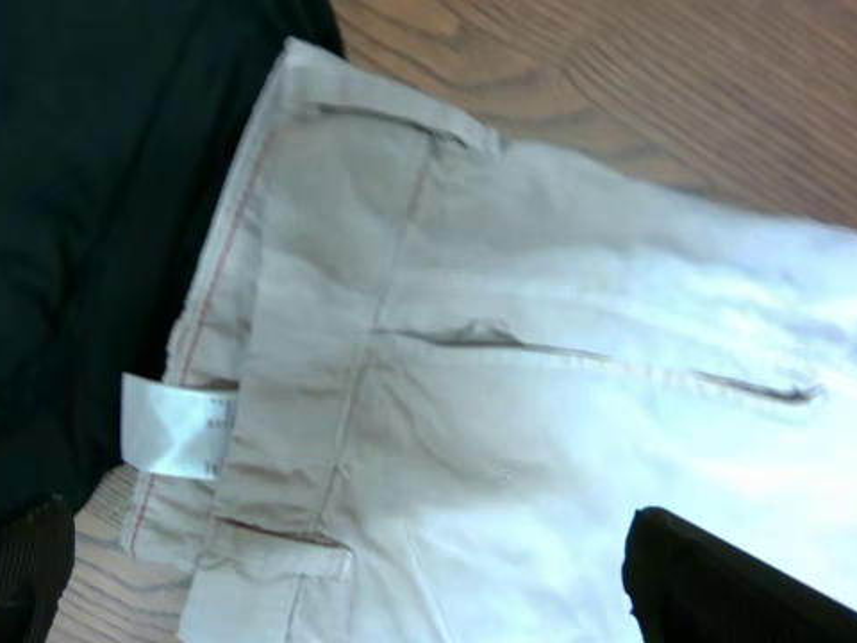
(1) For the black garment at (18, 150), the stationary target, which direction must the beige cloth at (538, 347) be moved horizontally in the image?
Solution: left
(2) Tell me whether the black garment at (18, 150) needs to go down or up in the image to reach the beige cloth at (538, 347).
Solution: down
